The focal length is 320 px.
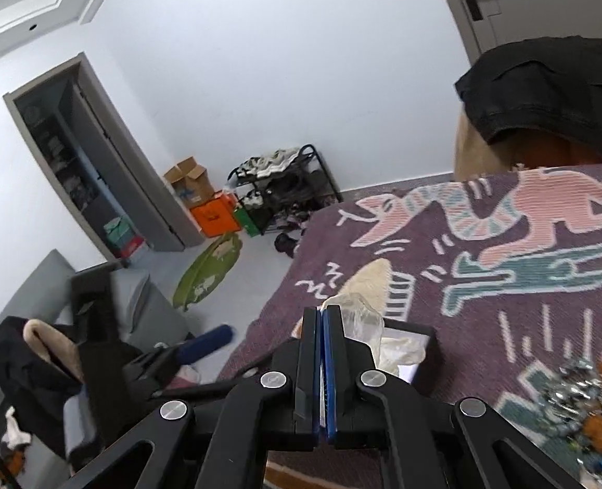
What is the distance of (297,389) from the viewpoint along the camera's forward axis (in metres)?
0.081

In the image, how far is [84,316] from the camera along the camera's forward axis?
128 mm

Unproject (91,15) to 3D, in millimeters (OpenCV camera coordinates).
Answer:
(-1741, -1815, 1670)

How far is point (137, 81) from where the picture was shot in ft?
6.876

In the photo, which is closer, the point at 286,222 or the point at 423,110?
the point at 423,110

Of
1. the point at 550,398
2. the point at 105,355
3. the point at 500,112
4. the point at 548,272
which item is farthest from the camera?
the point at 500,112

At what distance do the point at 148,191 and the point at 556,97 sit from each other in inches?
113.68

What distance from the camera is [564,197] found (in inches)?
12.53

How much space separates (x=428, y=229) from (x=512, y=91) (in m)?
0.339

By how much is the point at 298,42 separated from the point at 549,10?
52.80 inches

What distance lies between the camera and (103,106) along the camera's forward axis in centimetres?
208.9

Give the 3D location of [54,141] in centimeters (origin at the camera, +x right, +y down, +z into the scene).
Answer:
(-280.0, -111.6, 268.1)

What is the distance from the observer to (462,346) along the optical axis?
27.9 centimetres

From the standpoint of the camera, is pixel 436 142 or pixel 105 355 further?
pixel 436 142

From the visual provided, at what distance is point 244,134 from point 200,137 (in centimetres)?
42.5

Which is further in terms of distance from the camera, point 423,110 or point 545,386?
point 423,110

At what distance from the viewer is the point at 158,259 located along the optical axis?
3070 mm

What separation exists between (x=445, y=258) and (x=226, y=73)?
1.926 meters

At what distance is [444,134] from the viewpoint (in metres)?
1.554

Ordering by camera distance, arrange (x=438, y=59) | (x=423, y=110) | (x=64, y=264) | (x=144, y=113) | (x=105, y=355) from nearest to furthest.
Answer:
(x=105, y=355)
(x=438, y=59)
(x=423, y=110)
(x=64, y=264)
(x=144, y=113)

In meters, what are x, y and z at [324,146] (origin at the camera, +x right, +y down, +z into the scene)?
(0.142, -0.604, 1.925)

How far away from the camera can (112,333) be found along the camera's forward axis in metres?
0.136

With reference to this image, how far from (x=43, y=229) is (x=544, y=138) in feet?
8.502
